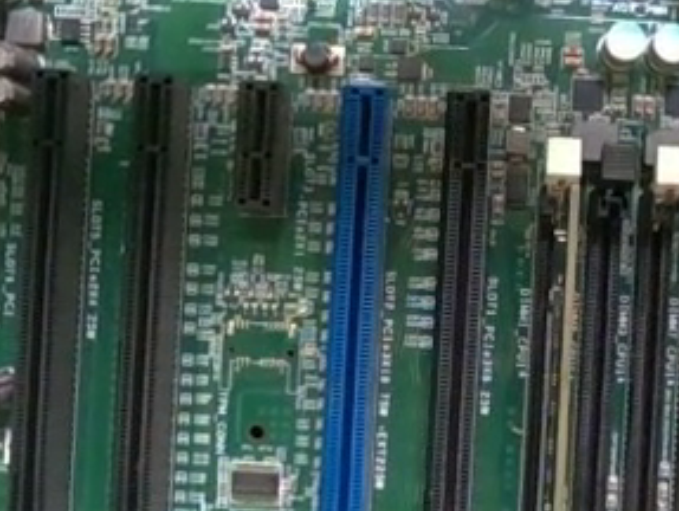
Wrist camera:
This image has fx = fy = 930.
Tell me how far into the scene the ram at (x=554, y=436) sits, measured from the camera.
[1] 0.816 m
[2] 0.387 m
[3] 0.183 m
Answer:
3
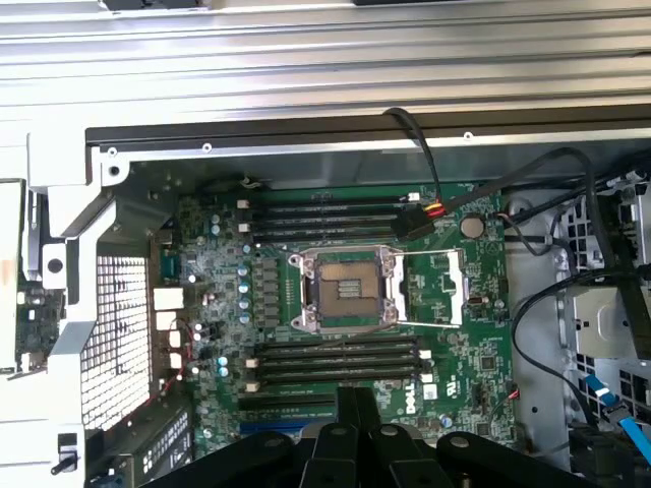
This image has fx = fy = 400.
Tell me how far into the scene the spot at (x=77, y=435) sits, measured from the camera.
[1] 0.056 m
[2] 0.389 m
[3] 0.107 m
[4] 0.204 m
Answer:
4
